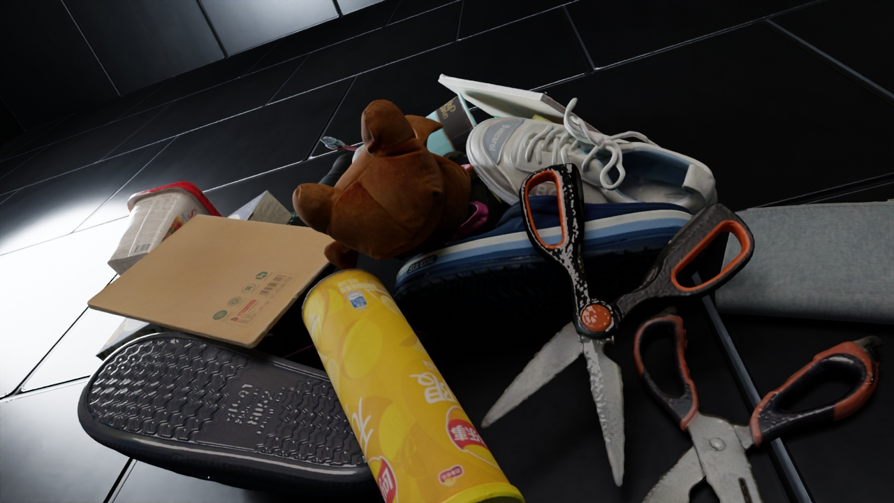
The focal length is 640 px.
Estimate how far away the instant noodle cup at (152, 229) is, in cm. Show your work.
Edge pixels: (107, 262), (210, 201)
Actual size parallel to the image plane ≈ 15.9 cm
Size in pixels = √((210 - 107)² + (262 - 201)²) = 120 px
Depth = focal length × actual size / size in pixels = 640 × 15.9 / 120 = 84.8 cm
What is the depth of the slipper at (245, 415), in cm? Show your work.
Edge pixels: (78, 403), (372, 475)
Actual size parallel to the image plane ≈ 23.1 cm
Size in pixels = √((372 - 78)² + (475 - 403)²) = 303 px
Depth = focal length × actual size / size in pixels = 640 × 23.1 / 303 = 48.8 cm
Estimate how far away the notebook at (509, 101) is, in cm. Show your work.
Edge pixels: (440, 83), (565, 107)
Actual size parallel to the image plane ≈ 15.2 cm
Size in pixels = √((565 - 440)² + (107 - 83)²) = 127 px
Depth = focal length × actual size / size in pixels = 640 × 15.2 / 127 = 76.6 cm
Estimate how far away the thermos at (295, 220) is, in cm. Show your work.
Edge pixels: (348, 152), (267, 335)
Actual size parallel to the image plane ≈ 22.5 cm
Size in pixels = √((348 - 267)² + (335 - 152)²) = 200 px
Depth = focal length × actual size / size in pixels = 640 × 22.5 / 200 = 72.0 cm
